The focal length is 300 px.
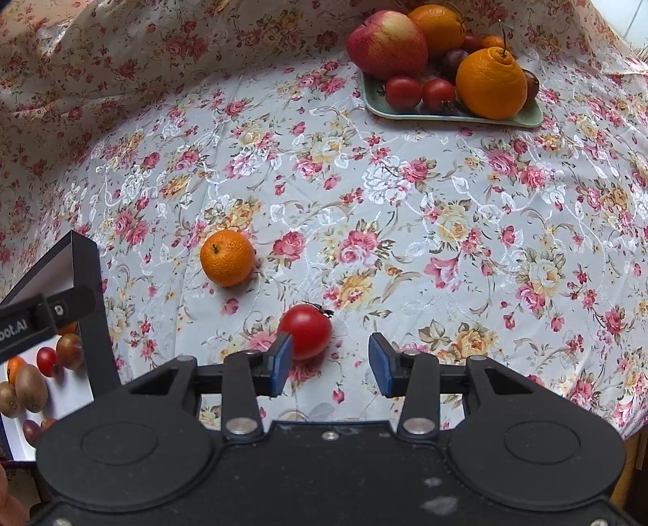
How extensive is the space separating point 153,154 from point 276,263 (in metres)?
0.210

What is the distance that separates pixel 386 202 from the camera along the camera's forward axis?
228mm

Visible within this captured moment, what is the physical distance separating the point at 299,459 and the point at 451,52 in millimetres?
344

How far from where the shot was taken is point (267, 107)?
0.897 feet

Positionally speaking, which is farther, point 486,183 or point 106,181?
point 106,181

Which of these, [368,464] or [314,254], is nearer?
[368,464]

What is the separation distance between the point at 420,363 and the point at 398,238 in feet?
0.471

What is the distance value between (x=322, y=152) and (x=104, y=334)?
0.263 meters

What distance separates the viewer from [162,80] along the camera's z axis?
0.302 metres

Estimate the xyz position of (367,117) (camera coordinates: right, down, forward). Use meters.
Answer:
(0.033, -0.139, 0.258)

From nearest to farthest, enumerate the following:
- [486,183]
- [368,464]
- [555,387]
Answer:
1. [368,464]
2. [555,387]
3. [486,183]

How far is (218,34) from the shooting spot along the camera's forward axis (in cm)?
25.7

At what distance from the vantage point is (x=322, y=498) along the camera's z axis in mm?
39

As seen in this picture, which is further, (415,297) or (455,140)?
(455,140)

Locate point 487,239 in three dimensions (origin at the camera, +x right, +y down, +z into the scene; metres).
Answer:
(0.118, -0.020, 0.209)

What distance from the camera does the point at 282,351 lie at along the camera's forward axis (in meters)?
0.106

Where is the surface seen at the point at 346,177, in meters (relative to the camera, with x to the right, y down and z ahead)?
(0.011, -0.072, 0.239)

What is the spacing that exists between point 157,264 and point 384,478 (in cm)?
26.0

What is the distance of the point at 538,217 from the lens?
0.680ft

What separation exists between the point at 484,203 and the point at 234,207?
8.15 inches

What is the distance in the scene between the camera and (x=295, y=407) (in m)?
0.193

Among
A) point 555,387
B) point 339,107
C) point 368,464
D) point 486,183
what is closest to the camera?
point 368,464

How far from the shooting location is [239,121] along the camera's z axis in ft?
0.906
